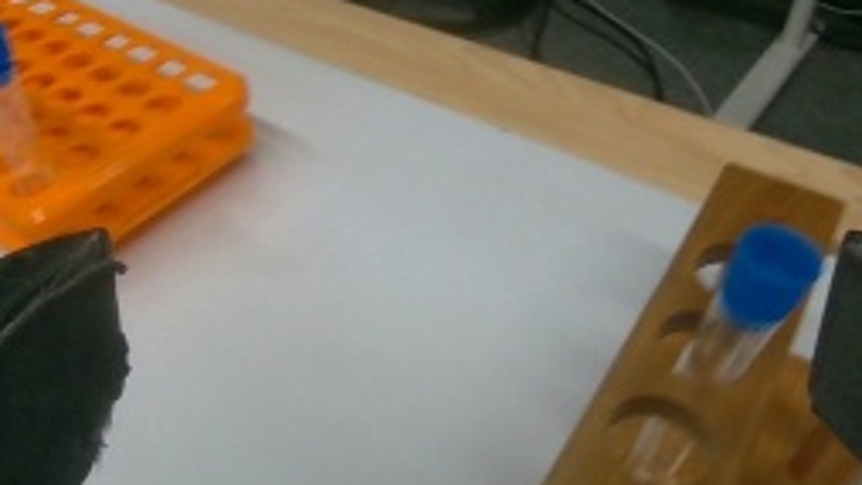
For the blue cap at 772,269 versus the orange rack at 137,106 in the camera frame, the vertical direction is down.
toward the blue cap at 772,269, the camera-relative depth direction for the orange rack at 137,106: closer
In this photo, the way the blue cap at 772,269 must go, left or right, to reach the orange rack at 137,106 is left.
